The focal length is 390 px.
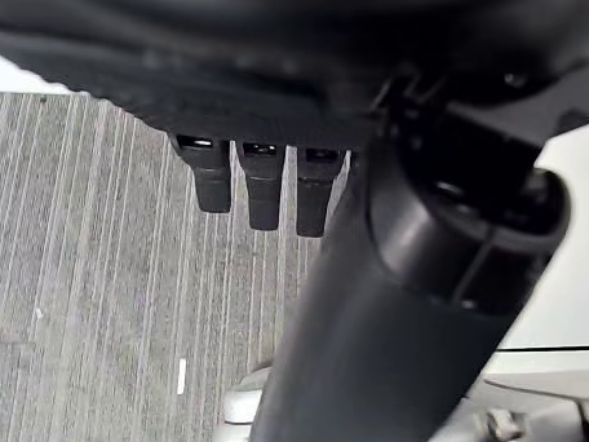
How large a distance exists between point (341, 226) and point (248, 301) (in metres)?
0.617

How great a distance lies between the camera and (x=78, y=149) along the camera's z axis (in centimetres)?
74.0

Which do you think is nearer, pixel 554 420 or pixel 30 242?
pixel 554 420

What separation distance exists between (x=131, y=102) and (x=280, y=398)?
6.2cm

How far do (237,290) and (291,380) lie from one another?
1.974 ft

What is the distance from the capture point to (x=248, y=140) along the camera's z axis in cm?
8.5

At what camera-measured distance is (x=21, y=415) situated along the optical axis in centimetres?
62.5

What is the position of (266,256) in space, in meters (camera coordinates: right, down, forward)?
(-0.048, 0.061, 0.677)

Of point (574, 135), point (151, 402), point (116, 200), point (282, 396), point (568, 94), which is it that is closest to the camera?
point (568, 94)

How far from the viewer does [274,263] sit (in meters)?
0.674

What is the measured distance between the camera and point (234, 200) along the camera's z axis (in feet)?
2.302

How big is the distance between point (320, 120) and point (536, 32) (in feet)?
0.106

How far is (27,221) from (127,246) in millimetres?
173

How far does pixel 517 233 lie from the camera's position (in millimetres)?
52

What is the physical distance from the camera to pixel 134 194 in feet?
2.343

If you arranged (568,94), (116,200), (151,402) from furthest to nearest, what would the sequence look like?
(116,200) → (151,402) → (568,94)

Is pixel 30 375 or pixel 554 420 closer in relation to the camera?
pixel 554 420

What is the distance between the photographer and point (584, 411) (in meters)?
0.081

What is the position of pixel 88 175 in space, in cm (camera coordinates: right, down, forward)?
(-36.0, -8.0, 72.7)

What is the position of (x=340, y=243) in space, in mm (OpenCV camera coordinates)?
(7, 4, 62)

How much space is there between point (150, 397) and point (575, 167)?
0.642 m

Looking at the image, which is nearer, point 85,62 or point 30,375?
point 85,62

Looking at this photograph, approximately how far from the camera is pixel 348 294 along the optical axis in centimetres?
6.1
